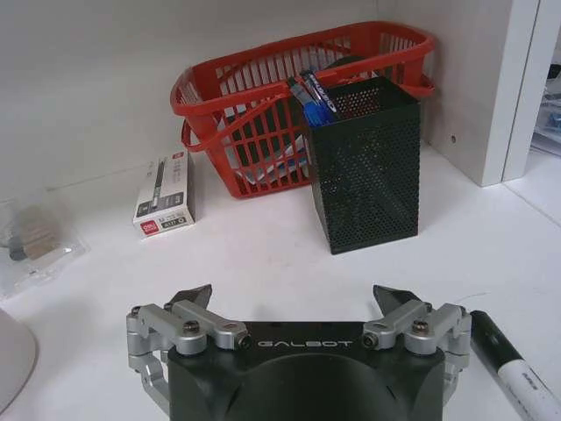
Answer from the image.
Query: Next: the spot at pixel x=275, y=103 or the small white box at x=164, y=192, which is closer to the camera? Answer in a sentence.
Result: The spot at pixel x=275, y=103 sits closer.
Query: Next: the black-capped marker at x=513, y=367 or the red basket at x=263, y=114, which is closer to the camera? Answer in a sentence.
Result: The black-capped marker sits closer.
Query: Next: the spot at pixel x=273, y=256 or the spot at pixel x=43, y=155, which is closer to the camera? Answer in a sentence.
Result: The spot at pixel x=273, y=256 sits closer.
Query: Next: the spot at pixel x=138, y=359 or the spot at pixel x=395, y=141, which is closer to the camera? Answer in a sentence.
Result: The spot at pixel x=138, y=359 sits closer.
